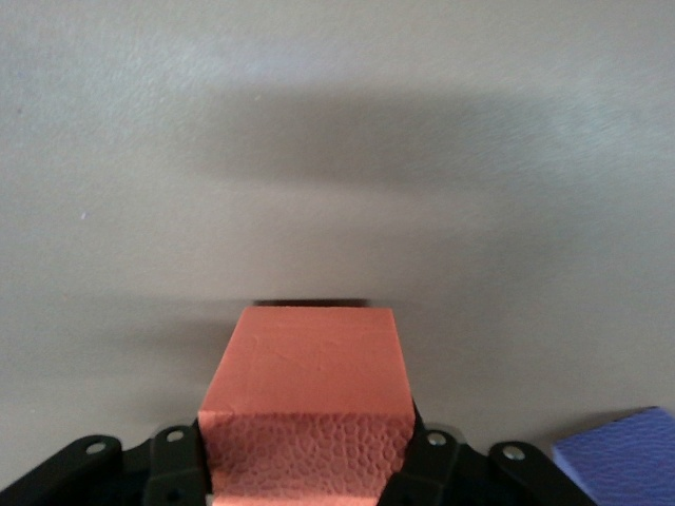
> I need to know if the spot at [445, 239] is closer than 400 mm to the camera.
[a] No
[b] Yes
b
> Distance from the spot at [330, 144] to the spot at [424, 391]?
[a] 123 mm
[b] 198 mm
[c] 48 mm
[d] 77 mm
a
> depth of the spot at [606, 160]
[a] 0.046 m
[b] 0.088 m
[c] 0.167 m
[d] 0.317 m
c
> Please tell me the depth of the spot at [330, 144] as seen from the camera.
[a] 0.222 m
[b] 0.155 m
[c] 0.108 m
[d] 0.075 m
b
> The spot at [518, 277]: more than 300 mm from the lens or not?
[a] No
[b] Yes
a
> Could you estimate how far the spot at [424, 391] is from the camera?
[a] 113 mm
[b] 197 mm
b
